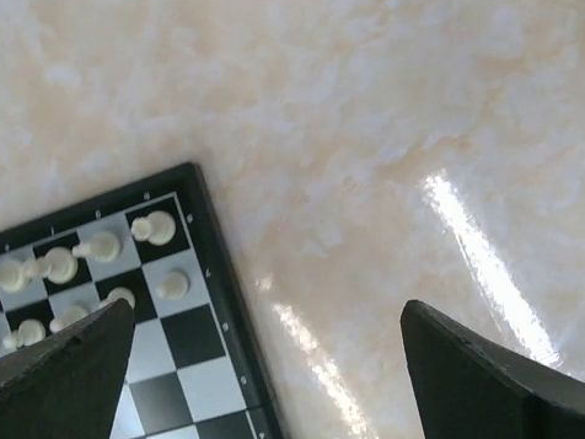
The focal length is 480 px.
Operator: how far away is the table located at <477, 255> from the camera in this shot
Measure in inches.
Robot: 10.3 in
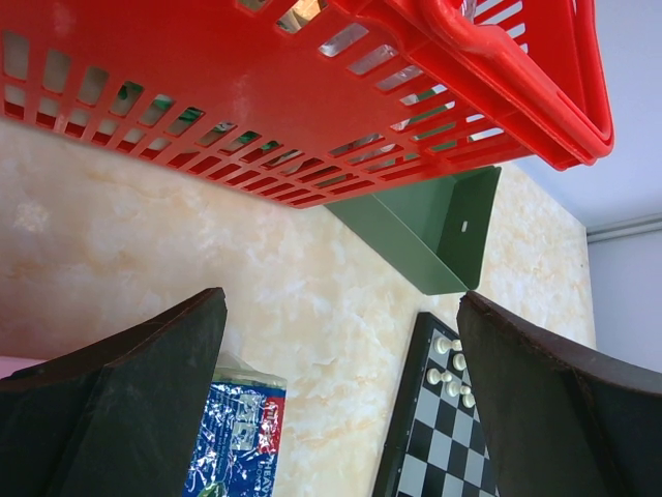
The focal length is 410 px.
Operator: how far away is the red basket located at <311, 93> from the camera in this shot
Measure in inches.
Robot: 7.2 in
